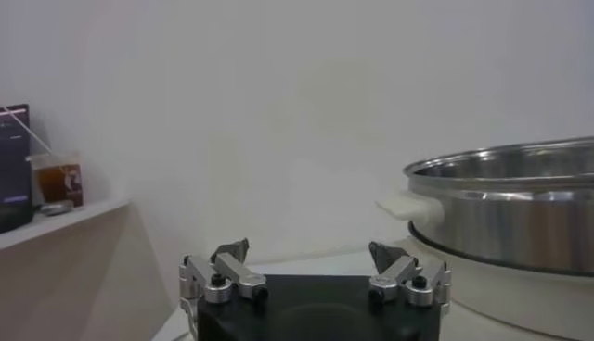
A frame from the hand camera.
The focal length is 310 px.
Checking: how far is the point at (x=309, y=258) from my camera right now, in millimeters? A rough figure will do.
748 millimeters
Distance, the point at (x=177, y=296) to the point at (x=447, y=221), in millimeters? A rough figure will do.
718 millimeters
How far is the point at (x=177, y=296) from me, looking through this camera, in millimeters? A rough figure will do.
779 millimeters
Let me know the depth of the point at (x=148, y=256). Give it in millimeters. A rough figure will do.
762 millimeters
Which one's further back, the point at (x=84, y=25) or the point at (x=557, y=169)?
the point at (x=84, y=25)
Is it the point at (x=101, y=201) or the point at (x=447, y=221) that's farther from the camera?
the point at (x=101, y=201)
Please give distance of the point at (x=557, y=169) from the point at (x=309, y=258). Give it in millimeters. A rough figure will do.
514 millimeters
